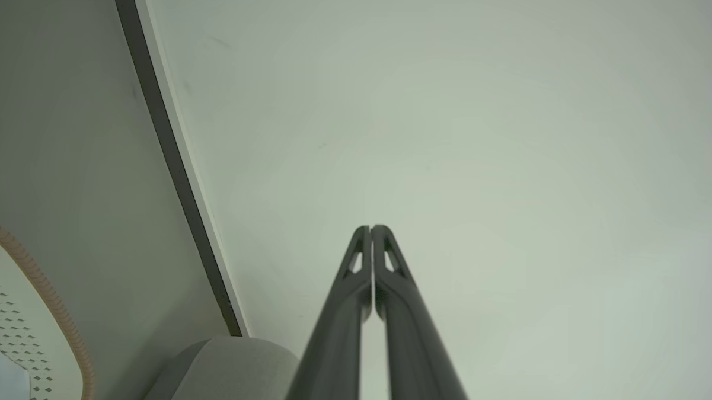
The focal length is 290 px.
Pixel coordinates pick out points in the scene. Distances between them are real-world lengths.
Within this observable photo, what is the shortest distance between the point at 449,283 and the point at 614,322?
549mm

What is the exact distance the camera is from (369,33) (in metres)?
0.548

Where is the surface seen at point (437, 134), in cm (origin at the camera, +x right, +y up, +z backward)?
(17.8, 14.1, -62.2)

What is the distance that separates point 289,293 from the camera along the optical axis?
85.7cm

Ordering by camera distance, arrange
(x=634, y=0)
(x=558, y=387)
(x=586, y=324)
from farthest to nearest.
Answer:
(x=558, y=387) → (x=586, y=324) → (x=634, y=0)

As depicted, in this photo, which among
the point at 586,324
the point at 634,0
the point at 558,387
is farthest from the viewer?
the point at 558,387

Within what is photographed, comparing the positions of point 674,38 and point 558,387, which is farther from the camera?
point 558,387

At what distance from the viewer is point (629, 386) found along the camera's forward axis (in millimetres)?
952

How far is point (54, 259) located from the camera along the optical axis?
0.440m

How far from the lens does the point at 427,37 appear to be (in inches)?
21.40

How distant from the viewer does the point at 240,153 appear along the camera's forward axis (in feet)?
2.201

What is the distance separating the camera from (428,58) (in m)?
0.559

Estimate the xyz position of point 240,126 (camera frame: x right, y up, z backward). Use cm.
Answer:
(-25.3, 16.1, -64.3)

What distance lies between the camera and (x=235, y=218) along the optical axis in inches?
29.67

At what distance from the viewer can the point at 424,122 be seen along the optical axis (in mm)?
612

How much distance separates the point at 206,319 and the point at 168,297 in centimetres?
18.4

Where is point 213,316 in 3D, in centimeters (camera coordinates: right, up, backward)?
(-43.2, -35.6, -86.5)

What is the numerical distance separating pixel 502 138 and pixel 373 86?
0.298 m

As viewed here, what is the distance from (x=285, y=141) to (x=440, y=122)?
0.339 metres

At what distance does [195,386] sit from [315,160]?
0.548 meters

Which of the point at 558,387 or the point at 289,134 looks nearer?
the point at 289,134

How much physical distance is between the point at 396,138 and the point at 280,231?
0.382 meters
